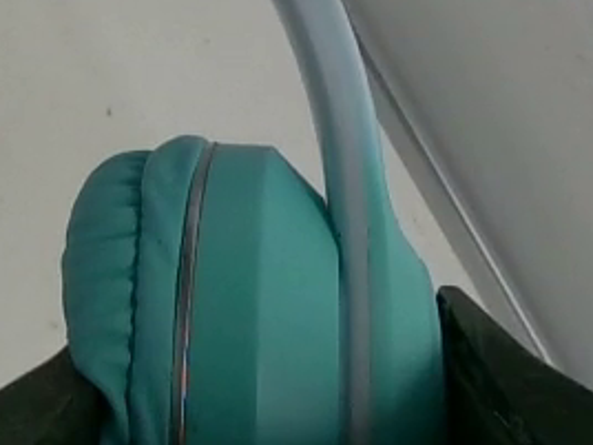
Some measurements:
### Of the spot at (248, 9) and the spot at (558, 311), which one is farther from the camera? Answer in a sentence.
Comparing the spot at (248, 9) and the spot at (558, 311), the more distant object is the spot at (558, 311).

### Of the two, the spot at (441, 25) and the spot at (91, 100), which is closest to the camera? Answer in a sentence.
Of the two, the spot at (441, 25) and the spot at (91, 100), the one nearest the camera is the spot at (91, 100).

### Distance of the spot at (375, 145) from the lens in m? Answer in a sentence.
In camera coordinates, the spot at (375, 145) has a depth of 0.115 m.

### What's the spatial distance between the spot at (91, 100) and the spot at (558, 311) in m? Reply in plain English.
Straight-line distance, the spot at (91, 100) to the spot at (558, 311): 0.334 m.

### Could you estimate how far the spot at (315, 80) is from the camera in m? Answer in a sentence.
The spot at (315, 80) sits 0.115 m from the camera.

### Are the camera and the spot at (226, 151) separated by more than 0.09 m? Yes or no?
yes

### what's the real distance the spot at (441, 25) to the spot at (226, 151)
In m, please. Answer in a sentence.
The direct distance between the spot at (441, 25) and the spot at (226, 151) works out to 0.447 m.

